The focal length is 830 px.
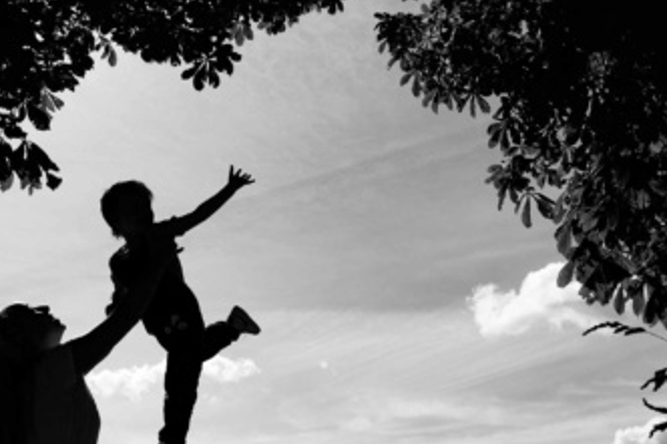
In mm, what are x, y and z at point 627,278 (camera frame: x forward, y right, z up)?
(9318, 3171, -603)

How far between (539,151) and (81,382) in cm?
785

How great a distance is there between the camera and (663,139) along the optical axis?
1024 cm

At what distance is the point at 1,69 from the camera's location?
286 inches

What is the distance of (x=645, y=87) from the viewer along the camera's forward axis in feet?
30.1

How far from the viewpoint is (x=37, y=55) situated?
25.5 ft

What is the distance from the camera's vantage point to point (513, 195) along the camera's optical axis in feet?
33.0

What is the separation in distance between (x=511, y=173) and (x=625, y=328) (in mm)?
7200

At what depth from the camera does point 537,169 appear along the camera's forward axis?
10.7 metres

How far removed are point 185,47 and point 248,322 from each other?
3.48 meters

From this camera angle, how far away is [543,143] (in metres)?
10.0

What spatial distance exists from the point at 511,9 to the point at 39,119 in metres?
5.25

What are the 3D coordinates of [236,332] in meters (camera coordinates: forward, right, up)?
(6.31, -0.75, -0.85)

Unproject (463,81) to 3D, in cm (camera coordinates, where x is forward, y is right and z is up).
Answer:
(986, 151, 166)

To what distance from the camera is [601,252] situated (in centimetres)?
922

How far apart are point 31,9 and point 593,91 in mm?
5579

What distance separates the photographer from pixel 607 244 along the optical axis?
929 centimetres
